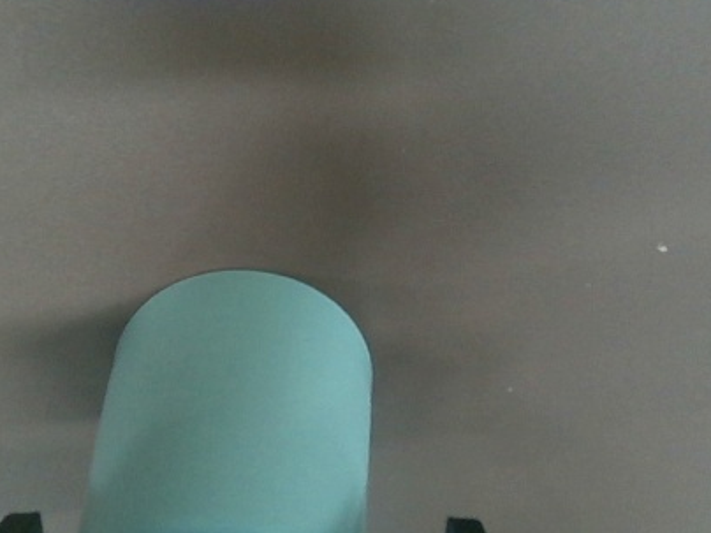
1. Let me know the depth of the point at (389, 486). I need it in centimetres. Round it. Write numbers in words.
Twenty-two centimetres.
2. How far off is the pale mint plastic cup at pixel (229, 488) from whoever took this picture? I need it in centimetres. Round it. Write numbers in words.
Twelve centimetres.
3. Between the point at (389, 486) and the pale mint plastic cup at pixel (229, 488), what's the distance? I need it in centimetres. Round it. Write numbers in words.
Eleven centimetres.
4. What's the distance to the point at (7, 340) from the camera position? I need it in centimetres. Round it. Write numbers in words.
Eighteen centimetres.
5. Tell me the distance between the camera and the point at (324, 491). I need it in centimetres. Round it. Write numbers in words.
Thirteen centimetres.
6. Which is further into the scene, the point at (562, 521) or the point at (117, 285)?
The point at (562, 521).
7. I want to know how far the point at (428, 185) is from the camera. I need it in centimetres. Round it. Write numbers in words.
Eighteen centimetres.
